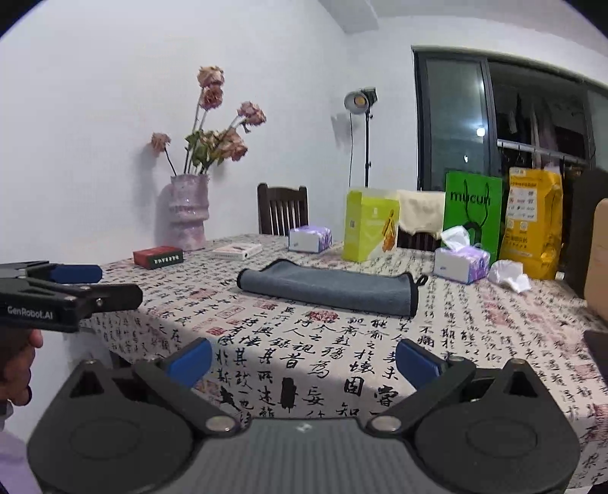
depth to point (350,248) - 0.72 metres
depth to point (306,208) - 1.59 metres
depth to point (292,189) - 1.48 metres
depth to point (73,289) - 0.13 metres
depth to point (491,157) - 1.74 metres
depth to point (509,147) - 2.17 metres
lens-to-point (500,95) distance - 2.26 metres
